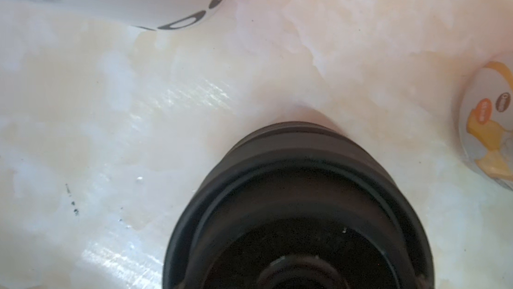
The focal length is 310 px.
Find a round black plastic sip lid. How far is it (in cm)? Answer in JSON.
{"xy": [297, 254], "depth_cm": 8.9}
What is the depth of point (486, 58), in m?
0.16
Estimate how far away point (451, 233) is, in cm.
17.0
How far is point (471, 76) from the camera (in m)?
0.16
